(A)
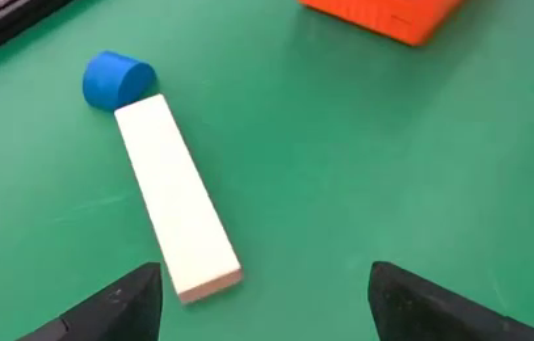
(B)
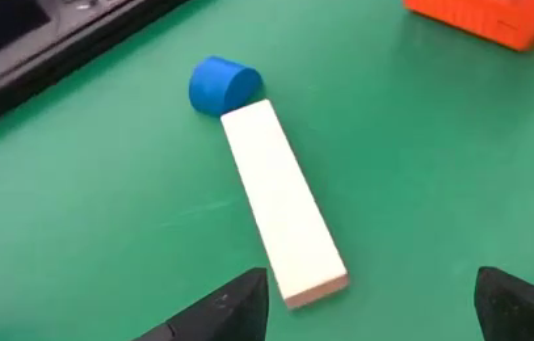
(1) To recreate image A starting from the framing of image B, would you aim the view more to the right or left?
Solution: Right.
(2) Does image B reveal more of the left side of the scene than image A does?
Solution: Yes.
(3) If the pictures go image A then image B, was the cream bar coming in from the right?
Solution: No.
